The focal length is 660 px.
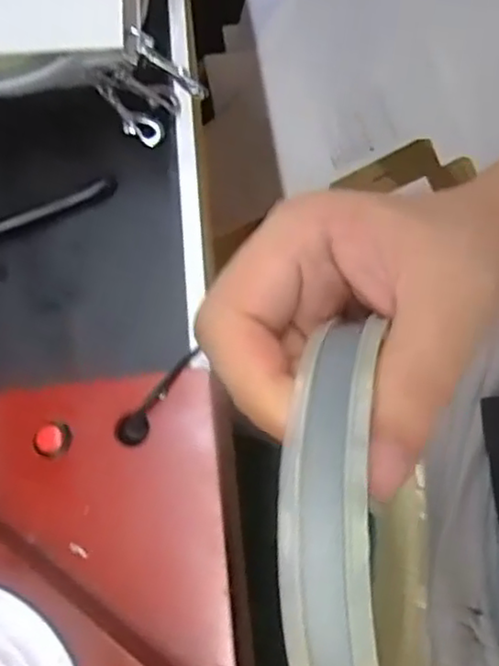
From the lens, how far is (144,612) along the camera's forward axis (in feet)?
1.042

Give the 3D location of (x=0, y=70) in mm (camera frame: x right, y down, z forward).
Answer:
(-138, -147, 377)

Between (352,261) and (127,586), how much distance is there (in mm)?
210

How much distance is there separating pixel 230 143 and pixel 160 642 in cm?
78.9

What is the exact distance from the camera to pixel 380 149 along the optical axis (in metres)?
0.896

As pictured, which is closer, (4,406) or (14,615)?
(14,615)

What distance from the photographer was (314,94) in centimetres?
90.5

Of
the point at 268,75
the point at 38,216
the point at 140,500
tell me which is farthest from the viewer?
the point at 268,75

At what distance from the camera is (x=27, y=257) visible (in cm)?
41.1

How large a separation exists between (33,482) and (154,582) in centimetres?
7.7

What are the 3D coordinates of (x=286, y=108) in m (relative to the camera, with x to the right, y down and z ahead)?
(0.055, -0.323, 0.936)

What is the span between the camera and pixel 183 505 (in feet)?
1.105

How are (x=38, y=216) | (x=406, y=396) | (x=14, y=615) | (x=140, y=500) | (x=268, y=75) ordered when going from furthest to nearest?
(x=268, y=75)
(x=38, y=216)
(x=140, y=500)
(x=14, y=615)
(x=406, y=396)

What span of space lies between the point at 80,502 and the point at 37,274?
14.9 centimetres

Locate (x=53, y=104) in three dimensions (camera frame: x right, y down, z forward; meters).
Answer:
(-0.133, -0.157, 0.460)

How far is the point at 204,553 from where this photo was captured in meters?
0.333

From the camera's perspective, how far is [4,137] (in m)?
0.451

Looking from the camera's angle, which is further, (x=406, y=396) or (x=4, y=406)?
(x=4, y=406)

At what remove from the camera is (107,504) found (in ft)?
1.083

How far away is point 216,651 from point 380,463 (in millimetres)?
200

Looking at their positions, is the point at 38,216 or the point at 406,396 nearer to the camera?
the point at 406,396

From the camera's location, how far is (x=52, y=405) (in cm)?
34.4

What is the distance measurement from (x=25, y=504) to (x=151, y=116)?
0.821 feet
